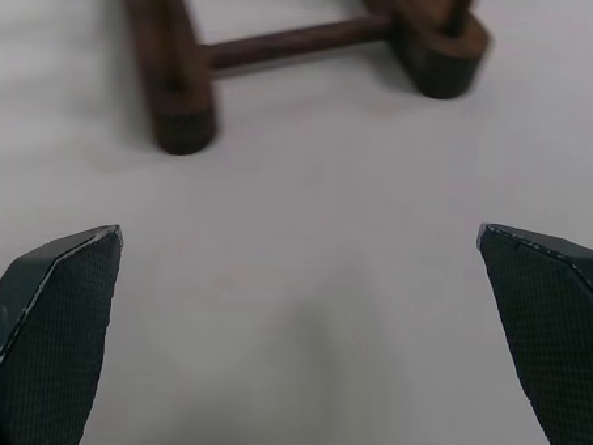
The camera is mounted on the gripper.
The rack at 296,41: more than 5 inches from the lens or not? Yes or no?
yes
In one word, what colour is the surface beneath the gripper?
Grey
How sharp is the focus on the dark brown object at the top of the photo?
Somewhat blurry
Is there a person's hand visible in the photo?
No, there isn't.
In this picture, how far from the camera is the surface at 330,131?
6.3 inches
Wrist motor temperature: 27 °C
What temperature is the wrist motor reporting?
The wrist motor is reporting 27 °C.
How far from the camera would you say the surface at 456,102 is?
6.7 inches
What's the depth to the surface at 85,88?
6.5 inches
